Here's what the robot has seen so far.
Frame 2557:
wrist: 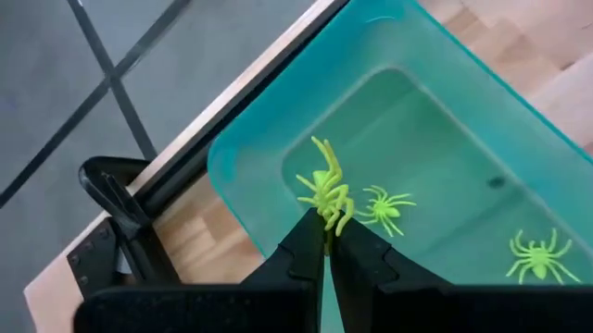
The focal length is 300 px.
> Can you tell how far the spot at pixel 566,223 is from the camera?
0.155m
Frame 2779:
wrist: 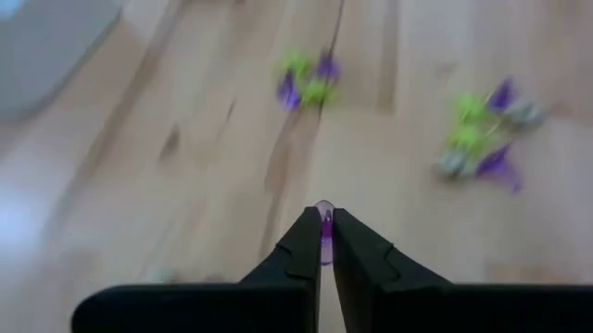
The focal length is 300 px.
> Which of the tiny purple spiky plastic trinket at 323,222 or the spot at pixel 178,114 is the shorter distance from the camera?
the tiny purple spiky plastic trinket at 323,222
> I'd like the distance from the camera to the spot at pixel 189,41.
0.218m
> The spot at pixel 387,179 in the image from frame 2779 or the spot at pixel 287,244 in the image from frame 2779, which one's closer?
the spot at pixel 287,244 in the image from frame 2779
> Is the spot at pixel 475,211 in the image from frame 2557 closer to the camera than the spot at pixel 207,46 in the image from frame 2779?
yes
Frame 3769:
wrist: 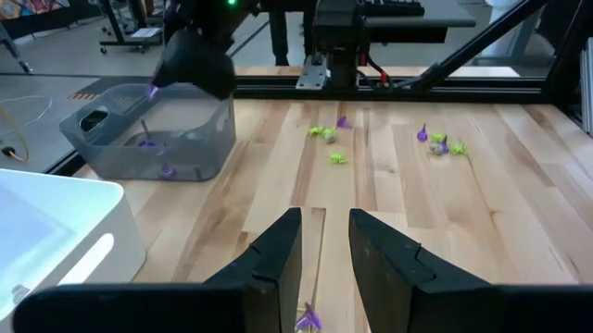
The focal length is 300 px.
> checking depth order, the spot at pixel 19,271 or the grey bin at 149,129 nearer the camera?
the spot at pixel 19,271
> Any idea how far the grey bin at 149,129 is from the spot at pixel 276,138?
0.220m
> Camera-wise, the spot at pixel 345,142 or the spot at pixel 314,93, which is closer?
the spot at pixel 345,142
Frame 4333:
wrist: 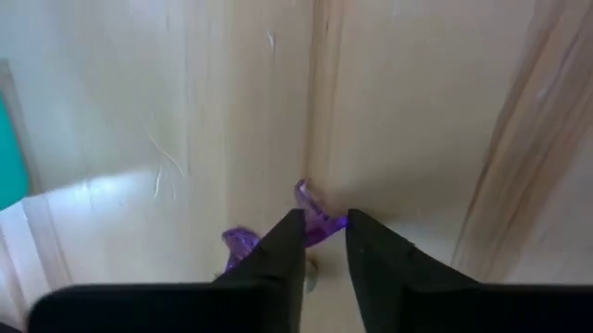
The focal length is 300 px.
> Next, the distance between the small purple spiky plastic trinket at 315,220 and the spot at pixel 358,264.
0.033m
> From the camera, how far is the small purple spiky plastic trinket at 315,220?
0.112m
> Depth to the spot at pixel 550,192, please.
0.086m
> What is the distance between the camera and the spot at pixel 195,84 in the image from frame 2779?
0.198m
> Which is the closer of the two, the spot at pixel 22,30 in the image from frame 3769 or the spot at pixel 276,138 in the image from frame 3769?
the spot at pixel 276,138 in the image from frame 3769
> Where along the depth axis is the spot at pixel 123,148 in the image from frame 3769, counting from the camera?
0.367m
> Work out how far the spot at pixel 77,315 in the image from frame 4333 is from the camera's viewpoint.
0.036m
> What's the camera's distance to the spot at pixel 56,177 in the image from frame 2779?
0.168m
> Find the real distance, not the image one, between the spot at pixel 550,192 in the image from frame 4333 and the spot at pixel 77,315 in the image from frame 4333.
0.113m
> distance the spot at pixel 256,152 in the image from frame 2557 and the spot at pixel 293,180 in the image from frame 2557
0.034m
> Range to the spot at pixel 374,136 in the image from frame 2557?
0.191m
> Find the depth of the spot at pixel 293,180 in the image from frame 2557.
0.209m
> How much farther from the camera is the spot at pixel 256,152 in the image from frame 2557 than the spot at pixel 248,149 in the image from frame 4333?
0.081m
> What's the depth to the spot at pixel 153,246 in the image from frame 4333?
0.147m
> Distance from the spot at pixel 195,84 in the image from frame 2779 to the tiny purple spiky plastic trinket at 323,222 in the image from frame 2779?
0.148m
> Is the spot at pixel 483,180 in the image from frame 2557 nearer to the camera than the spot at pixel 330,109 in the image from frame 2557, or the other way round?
the spot at pixel 483,180 in the image from frame 2557
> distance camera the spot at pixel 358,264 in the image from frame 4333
0.082m
